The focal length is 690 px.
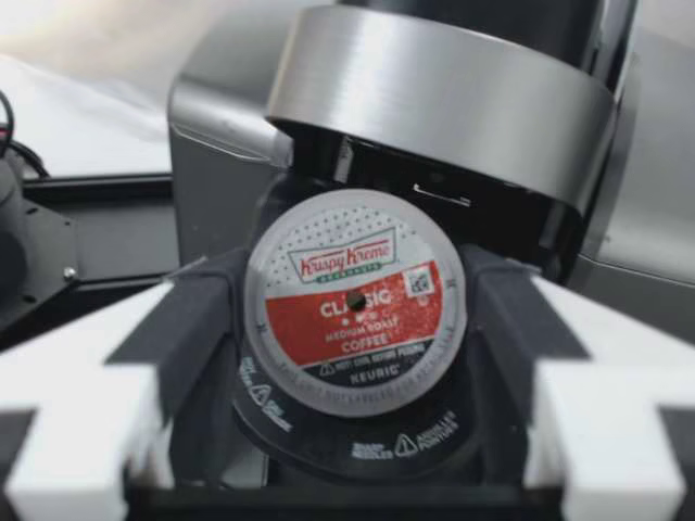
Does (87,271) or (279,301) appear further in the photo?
(87,271)

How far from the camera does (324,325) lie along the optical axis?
12.1cm

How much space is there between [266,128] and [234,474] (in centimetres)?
23.7

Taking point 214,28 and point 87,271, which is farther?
point 87,271

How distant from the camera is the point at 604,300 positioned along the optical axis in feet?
0.87

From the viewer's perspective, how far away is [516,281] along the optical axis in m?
0.10

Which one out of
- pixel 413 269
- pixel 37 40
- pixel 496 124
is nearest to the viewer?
pixel 413 269

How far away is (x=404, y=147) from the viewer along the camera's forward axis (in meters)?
0.17

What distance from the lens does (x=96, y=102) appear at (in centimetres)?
85.0

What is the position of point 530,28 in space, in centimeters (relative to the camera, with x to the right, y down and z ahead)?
(4.8, -6.3, 18.0)

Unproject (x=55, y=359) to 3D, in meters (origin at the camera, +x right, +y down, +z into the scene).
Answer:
(-0.031, 0.009, 0.073)

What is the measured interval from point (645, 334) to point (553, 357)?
0.01 meters

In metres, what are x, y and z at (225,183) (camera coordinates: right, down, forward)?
(-0.049, -0.036, 0.286)

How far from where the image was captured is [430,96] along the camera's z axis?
167mm

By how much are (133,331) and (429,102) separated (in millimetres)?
109

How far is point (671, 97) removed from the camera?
0.939 feet

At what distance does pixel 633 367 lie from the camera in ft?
0.23

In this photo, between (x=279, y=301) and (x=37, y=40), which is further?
(x=37, y=40)

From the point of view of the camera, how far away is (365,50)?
17.3cm

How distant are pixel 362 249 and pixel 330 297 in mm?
10

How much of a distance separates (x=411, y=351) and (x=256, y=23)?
0.724ft

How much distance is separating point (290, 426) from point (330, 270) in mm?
93

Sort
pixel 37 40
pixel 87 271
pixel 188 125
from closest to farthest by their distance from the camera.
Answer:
pixel 188 125
pixel 87 271
pixel 37 40
